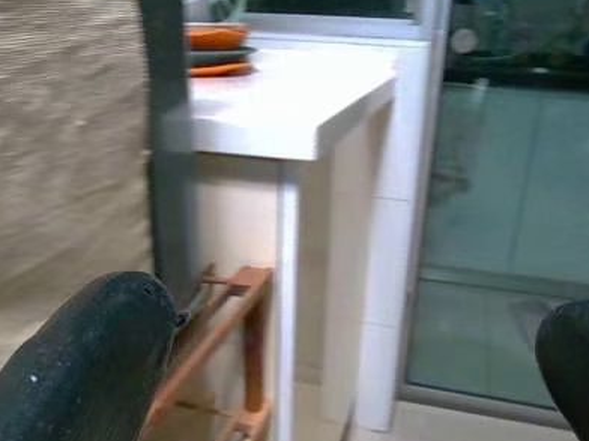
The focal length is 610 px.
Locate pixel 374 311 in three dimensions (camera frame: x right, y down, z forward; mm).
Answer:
(151, 173, 1121)

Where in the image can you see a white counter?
(283, 98)

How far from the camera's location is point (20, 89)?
0.294 m

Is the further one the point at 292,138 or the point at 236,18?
the point at 236,18

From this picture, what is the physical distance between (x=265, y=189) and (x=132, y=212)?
242mm

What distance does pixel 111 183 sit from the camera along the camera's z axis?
1.233 feet

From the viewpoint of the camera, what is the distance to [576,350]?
0.284ft

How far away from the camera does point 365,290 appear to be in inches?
43.83

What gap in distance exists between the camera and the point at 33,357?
0.223ft

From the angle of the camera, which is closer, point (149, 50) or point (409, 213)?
point (149, 50)

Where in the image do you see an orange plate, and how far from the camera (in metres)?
(217, 38), 0.892 metres

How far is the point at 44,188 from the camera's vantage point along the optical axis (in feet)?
1.033

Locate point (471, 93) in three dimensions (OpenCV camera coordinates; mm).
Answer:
(334, -240, 1146)

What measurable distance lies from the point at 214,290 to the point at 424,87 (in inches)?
22.99

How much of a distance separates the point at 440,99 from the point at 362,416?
2.115 feet

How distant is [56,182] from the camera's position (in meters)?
0.324

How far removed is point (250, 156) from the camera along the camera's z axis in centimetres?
62.1

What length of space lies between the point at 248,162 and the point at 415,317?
0.784m

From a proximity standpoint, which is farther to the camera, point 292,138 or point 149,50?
point 292,138
